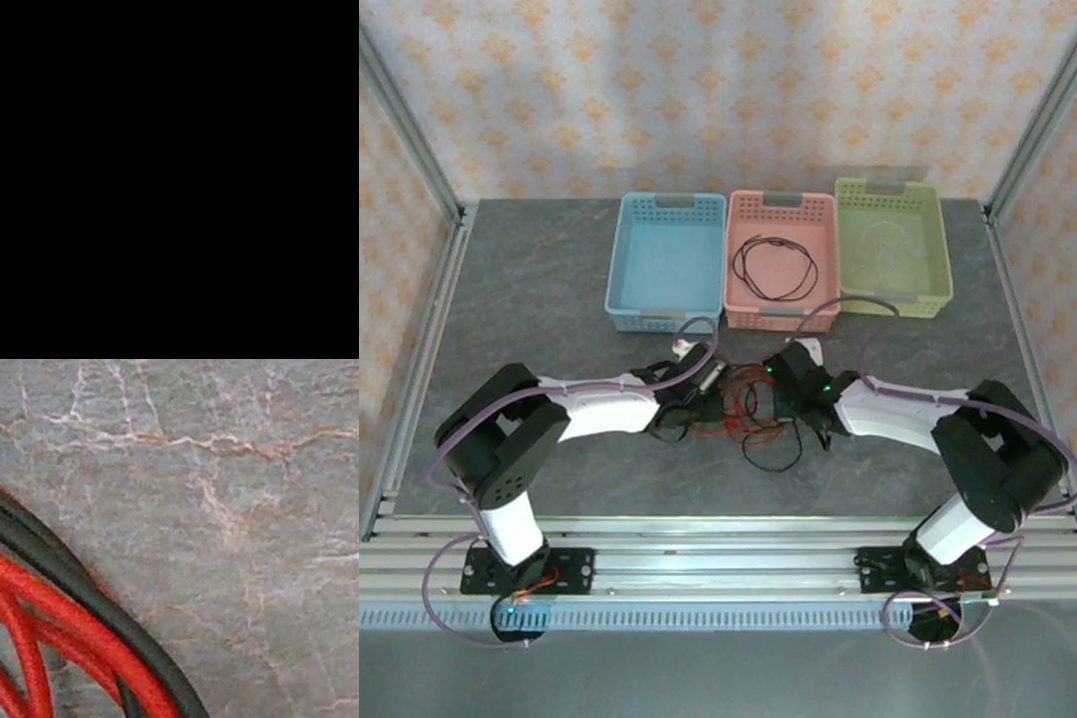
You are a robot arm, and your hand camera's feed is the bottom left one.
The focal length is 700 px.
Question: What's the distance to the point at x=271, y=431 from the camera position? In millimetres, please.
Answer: Roughly 116 mm.

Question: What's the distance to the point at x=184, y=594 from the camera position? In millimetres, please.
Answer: Roughly 112 mm.

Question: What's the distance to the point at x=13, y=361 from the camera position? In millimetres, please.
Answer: Roughly 122 mm.

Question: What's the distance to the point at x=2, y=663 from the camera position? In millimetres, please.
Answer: Roughly 112 mm.

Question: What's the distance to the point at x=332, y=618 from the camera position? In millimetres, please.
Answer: Roughly 109 mm.

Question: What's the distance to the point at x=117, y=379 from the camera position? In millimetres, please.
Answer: Roughly 120 mm.

